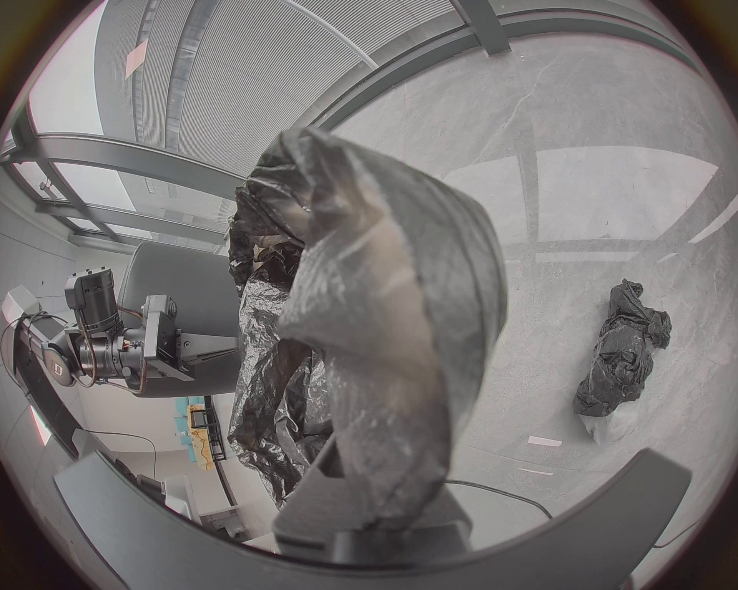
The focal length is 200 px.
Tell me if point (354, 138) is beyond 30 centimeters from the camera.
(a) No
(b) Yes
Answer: b
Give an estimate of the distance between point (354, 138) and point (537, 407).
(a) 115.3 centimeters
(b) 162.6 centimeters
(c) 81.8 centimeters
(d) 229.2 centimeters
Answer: c
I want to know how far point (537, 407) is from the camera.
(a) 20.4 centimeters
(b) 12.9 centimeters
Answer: a
